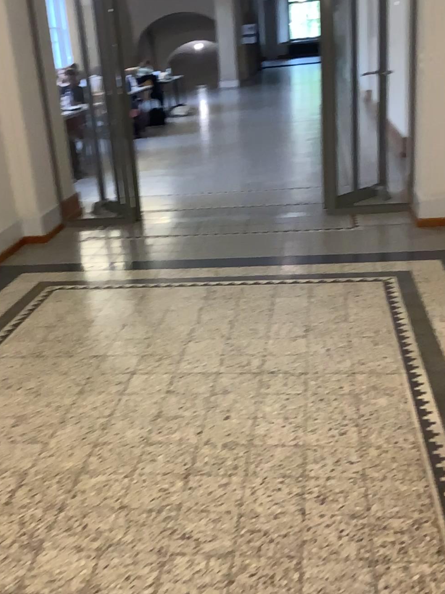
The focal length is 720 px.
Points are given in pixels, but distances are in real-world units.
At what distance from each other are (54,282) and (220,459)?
244cm

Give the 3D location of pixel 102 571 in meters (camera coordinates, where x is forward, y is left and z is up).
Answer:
(2.13, 0.35, -0.80)

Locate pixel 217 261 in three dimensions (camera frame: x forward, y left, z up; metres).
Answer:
(4.86, 0.03, 0.24)

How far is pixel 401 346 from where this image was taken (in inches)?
136

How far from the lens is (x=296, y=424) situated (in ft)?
9.35

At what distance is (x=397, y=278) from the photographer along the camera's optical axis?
4.31m

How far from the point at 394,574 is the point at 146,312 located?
235 centimetres

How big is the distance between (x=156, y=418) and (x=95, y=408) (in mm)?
300

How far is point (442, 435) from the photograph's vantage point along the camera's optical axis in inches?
106

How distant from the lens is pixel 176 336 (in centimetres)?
375

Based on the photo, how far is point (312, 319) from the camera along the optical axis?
3829 mm

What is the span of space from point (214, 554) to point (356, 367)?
1.35 meters

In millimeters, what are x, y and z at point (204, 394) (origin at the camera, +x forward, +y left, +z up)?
(3136, 80, -420)

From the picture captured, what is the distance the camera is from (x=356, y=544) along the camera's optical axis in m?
2.18

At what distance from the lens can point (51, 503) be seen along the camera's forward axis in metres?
2.46

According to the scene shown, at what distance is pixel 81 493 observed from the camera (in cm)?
251
